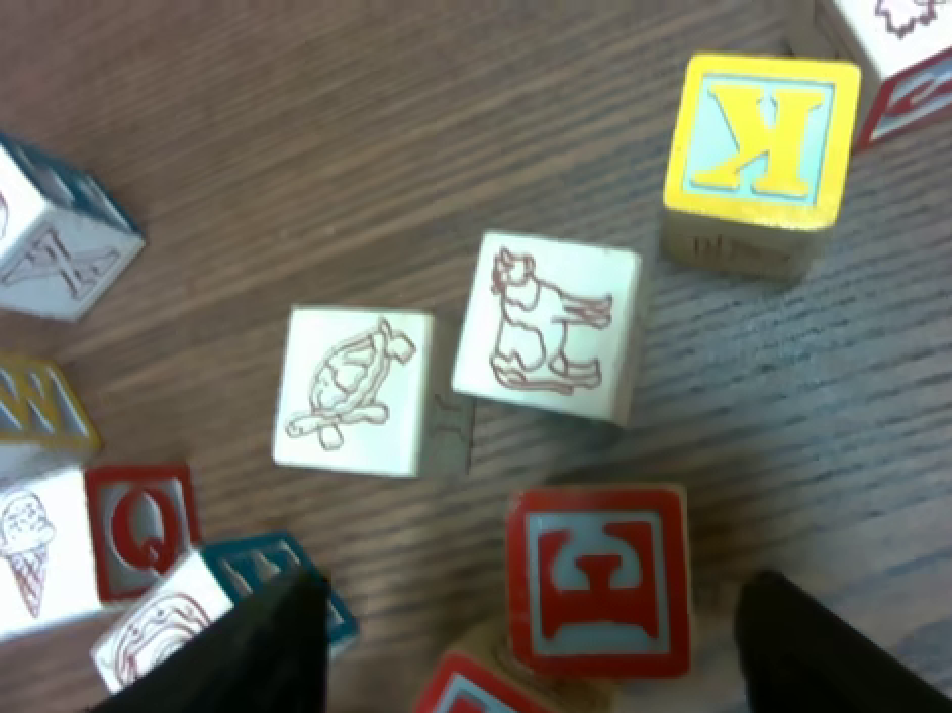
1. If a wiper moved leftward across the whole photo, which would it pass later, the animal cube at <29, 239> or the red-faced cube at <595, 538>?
the animal cube
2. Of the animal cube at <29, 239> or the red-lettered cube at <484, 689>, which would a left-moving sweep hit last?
the animal cube
